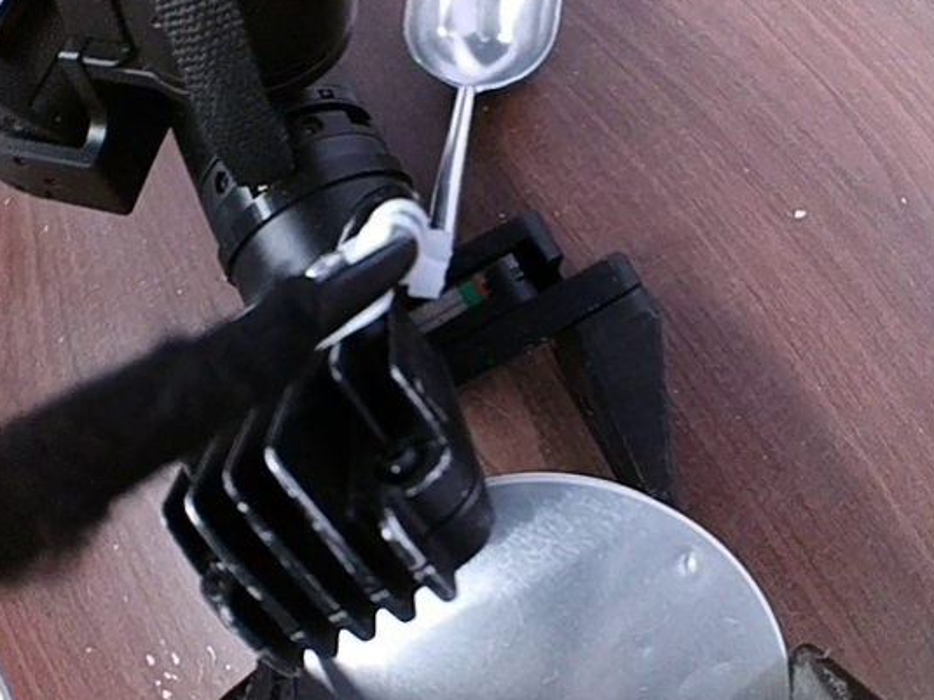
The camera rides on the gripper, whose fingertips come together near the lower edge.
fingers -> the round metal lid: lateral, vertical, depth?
10 mm to the right, 8 mm up, 1 mm forward
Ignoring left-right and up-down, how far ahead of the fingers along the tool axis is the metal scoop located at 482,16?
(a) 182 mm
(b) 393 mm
a
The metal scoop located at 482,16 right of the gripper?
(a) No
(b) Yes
a
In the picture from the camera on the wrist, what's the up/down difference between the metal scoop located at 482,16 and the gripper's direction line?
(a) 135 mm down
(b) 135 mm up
b
